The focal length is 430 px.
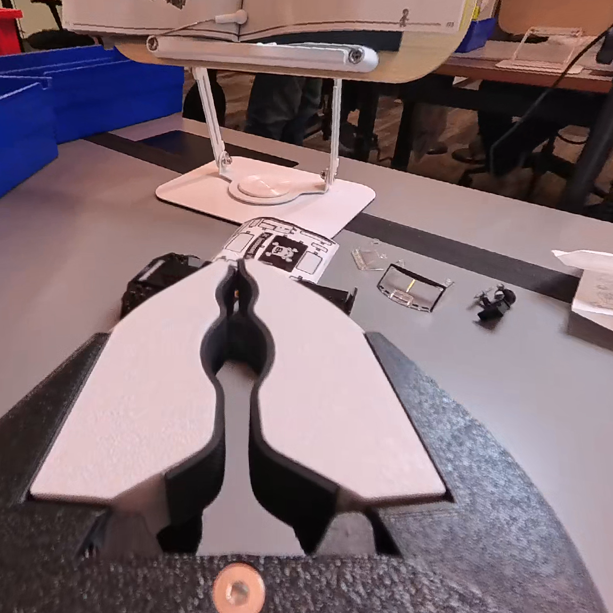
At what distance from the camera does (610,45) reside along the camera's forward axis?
469 mm

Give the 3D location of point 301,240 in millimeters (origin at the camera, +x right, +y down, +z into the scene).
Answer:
(-8, -63, 402)

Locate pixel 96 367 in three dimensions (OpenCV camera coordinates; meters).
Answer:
(-0.043, 0.012, 0.082)

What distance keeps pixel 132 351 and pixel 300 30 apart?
1.054ft

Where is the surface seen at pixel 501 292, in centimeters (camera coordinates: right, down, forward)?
(14.5, -1.2, 35.7)

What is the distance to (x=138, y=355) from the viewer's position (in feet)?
0.281

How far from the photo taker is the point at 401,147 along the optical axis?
6.676ft

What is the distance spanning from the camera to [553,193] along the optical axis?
2427 mm

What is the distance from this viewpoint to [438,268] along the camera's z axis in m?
0.403

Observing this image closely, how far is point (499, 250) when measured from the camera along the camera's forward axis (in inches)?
17.28

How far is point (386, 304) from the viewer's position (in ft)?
1.160

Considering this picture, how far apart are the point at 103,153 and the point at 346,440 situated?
642 millimetres

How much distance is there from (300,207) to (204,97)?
0.160m

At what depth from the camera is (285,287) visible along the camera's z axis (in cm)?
11.2

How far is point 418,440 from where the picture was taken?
7.7cm

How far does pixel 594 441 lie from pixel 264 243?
0.264m

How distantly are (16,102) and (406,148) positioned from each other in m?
1.842
